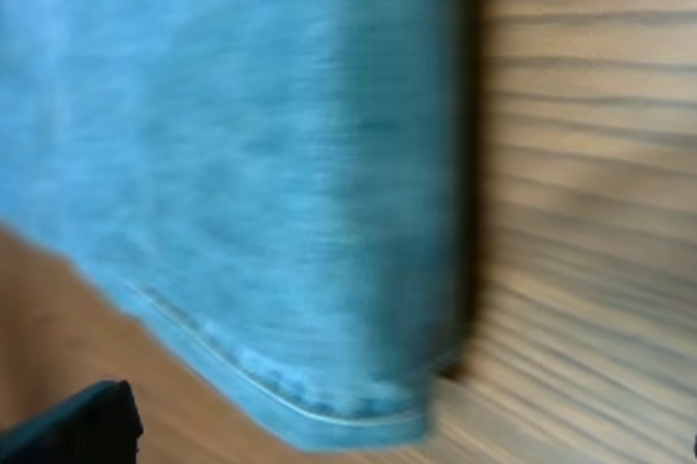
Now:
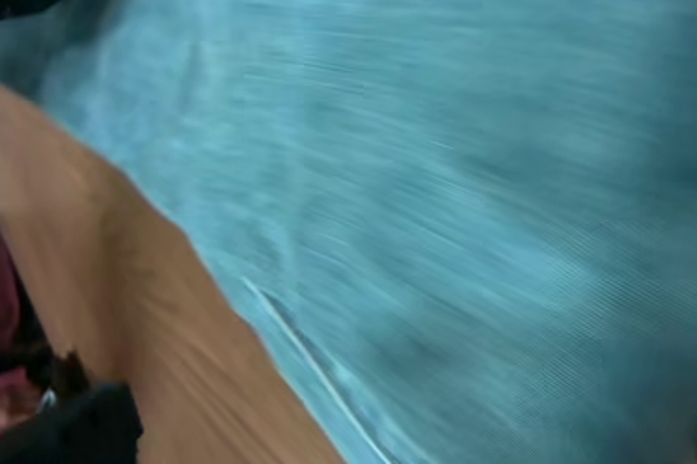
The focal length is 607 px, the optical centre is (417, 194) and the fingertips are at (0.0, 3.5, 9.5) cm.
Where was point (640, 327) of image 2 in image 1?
[376, 230]
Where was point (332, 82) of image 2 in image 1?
[157, 109]
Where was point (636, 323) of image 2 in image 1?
[373, 229]
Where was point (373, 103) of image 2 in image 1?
[189, 118]
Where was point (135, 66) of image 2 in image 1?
out of view
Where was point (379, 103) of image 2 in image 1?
[193, 117]
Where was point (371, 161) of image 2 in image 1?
[194, 161]
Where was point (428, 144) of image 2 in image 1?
[228, 139]
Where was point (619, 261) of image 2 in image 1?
[353, 190]
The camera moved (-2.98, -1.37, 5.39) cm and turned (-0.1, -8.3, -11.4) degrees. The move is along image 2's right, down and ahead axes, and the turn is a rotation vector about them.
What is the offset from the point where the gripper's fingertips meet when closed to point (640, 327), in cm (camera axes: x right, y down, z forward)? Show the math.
Match in image 1: (376, 230)
Lens distortion: small
Corrected for the turn = (376, 230) rotated by (0.1, 8.3, 11.4) degrees = (457, 229)
Shift in x = 457 - 640 = -183 px
Pixels from centre = 457 - 417 = 40 px
Depth = (focal length × move right - pixels from centre × move ahead) / shift = (607 × (-2.98) - 40 × 5.39) / (-183) = (-1808.86 - 215.6) / (-183) = -2024.46 / (-183) = 11.1 cm
Right of the camera = (x - centre x) × depth / focal length = (640 - 417) × 11.1 / 607 = 4.1 cm
Down from the camera = (y - centre y) × depth / focal length = (327 - 194) × 11.1 / 607 = 2.4 cm
From the fingertips = (right, down, depth) - fingertips = (4.1, 2.4, 11.1) - (0.0, 3.5, 9.5) = (4.1, -1.1, 1.6) cm
Between the fingers? no
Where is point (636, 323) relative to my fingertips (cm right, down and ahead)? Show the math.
Match in image 1: (373, 229)
Lens distortion: small
Corrected for the turn = (373, 229) rotated by (0.1, 8.3, 11.4) degrees = (455, 227)
Shift in x = 455 - 636 = -181 px
Pixels from centre = 455 - 417 = 38 px
Depth = (focal length × move right - pixels from centre × move ahead) / shift = (607 × (-2.98) - 38 × 5.39) / (-181) = (-1808.86 - 204.82) / (-181) = -2013.68 / (-181) = 11.1 cm
Right of the camera = (x - centre x) × depth / focal length = (636 - 417) × 11.1 / 607 = 4.0 cm
Down from the camera = (y - centre y) × depth / focal length = (323 - 194) × 11.1 / 607 = 2.4 cm
From the fingertips = (right, down, depth) - fingertips = (4.0, 2.4, 11.1) - (0.0, 3.5, 9.5) = (4.0, -1.1, 1.6) cm
Between the fingers? no
